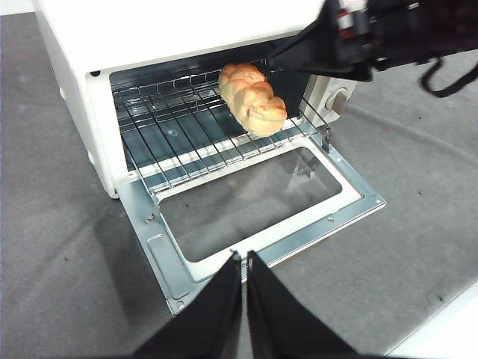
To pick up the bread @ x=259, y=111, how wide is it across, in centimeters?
5.7 cm
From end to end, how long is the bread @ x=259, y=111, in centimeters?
10.4 cm
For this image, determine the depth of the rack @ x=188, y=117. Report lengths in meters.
0.487 m
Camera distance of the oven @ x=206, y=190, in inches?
17.8 in
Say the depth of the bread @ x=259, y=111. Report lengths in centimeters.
40.0 cm
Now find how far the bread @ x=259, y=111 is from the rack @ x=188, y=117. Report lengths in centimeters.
13.2 cm
